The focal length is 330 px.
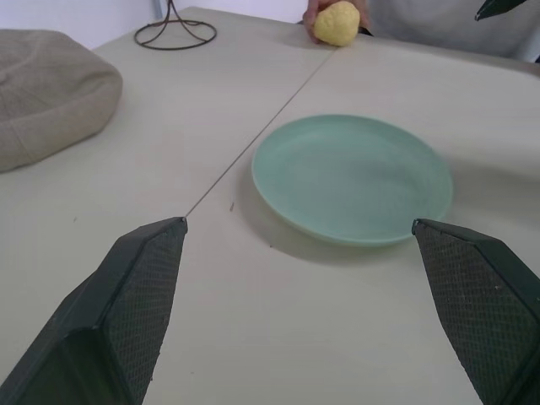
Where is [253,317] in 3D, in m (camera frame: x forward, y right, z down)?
(0.245, -0.012, 0.083)

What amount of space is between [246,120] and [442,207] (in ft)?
0.850

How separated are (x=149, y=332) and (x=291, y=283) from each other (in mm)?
198

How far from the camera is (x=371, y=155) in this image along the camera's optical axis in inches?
14.57

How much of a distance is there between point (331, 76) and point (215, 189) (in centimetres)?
31.0

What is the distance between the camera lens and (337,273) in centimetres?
26.8

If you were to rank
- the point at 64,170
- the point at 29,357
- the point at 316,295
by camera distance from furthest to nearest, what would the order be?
the point at 64,170, the point at 316,295, the point at 29,357

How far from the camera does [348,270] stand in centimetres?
27.0

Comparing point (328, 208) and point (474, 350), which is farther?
point (328, 208)

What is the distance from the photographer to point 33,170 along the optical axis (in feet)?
1.215

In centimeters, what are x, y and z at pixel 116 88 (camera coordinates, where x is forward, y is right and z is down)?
(44.7, -20.9, -15.7)

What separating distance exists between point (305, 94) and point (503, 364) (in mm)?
468

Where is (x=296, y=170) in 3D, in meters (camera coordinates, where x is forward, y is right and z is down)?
(0.351, 0.027, -0.035)

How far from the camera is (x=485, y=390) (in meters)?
0.070

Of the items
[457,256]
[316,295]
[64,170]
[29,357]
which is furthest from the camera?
[64,170]

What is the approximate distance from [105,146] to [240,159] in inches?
6.70

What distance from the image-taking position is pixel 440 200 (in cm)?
30.8

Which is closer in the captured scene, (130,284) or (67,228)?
(130,284)

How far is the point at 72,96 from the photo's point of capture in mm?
421

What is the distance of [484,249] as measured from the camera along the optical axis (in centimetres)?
7.4

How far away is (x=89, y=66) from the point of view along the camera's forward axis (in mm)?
444

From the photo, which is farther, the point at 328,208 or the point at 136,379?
the point at 328,208

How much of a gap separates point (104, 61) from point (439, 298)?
51.5 cm
